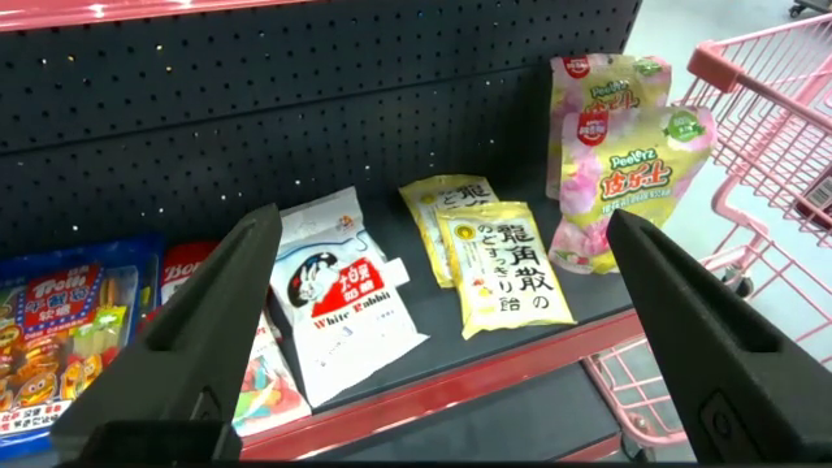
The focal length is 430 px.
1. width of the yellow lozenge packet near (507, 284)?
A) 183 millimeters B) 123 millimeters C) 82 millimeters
B)
